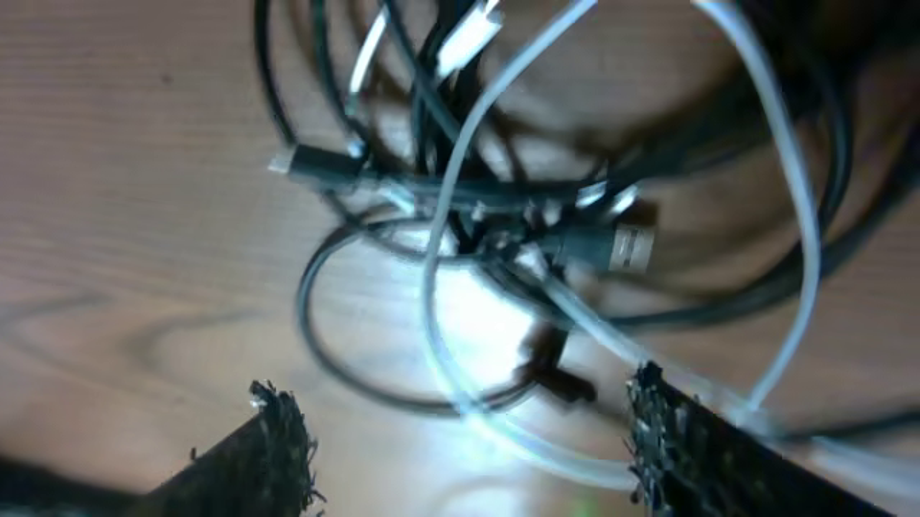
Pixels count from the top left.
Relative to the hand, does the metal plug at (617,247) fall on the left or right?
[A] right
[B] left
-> A
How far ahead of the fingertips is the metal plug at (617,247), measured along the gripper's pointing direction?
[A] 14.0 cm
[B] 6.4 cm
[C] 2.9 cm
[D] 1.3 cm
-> B
